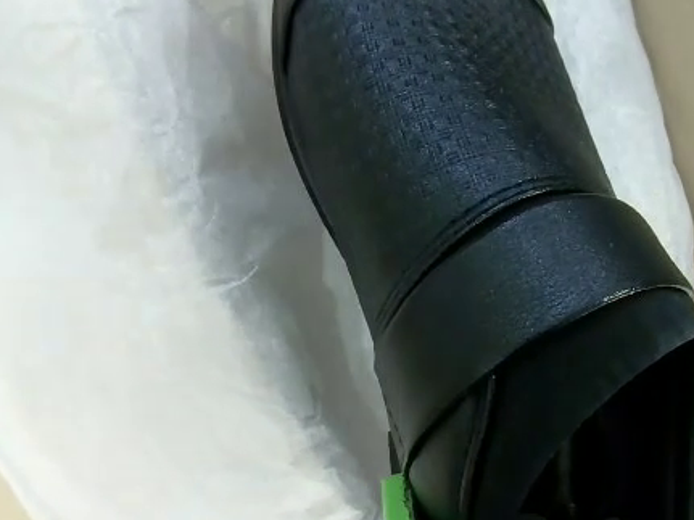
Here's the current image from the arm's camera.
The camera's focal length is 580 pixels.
**Question:** How far does the spot at (565, 367) lie from the point of view of this shot? Measure in inches. No need to be exact. Reply in plain English.
**Answer:** Roughly 4 inches from the viewpoint.

**Question:** How far does the spot at (641, 276) lie from the point of view of this shot? Measure in inches. No need to be exact. Reply in plain English.
**Answer:** Roughly 4 inches from the viewpoint.

**Question:** How far does the spot at (430, 213) lie from the point of view of this shot? Measure in inches. No need to be exact. Reply in plain English.
**Answer:** Roughly 4 inches from the viewpoint.

**Question:** How far does the spot at (475, 147) lie from the point of view of this shot? Measure in inches. No need to be exact. Reply in plain English.
**Answer:** Roughly 4 inches from the viewpoint.

